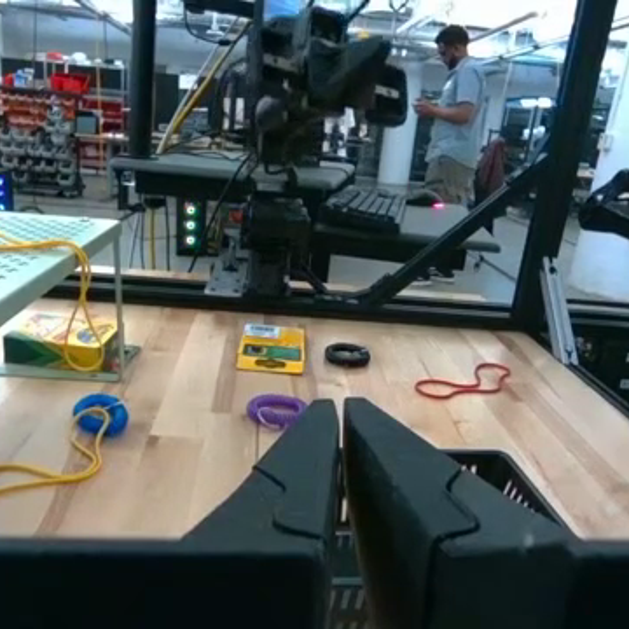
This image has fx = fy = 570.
Question: left or right to line up w/ the purple coil at (275, 409)?
Answer: left

Question: Is the purple coil at (275, 409) beyond where the jaws end up after a 140 millimeters advance along their pointing direction? Write 1 for yes and 0 for no.
Answer: 1

Question: To point the jaws dead-on at the basket at (348, 593), how much should they move horizontally and vertically in the gripper's own frame in millimeters? Count right and up as positive.
Answer: (17, -156)

Question: What forward distance along the approach axis separates the fingertips from the basket at (348, 593) in millimeters?
Answer: 109

